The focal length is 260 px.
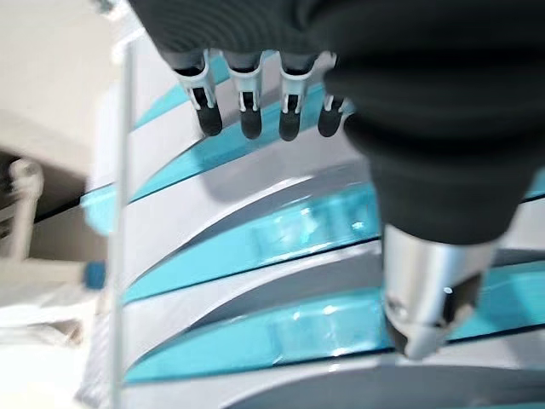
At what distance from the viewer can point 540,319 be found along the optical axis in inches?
5.37

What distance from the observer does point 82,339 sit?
1.063 m
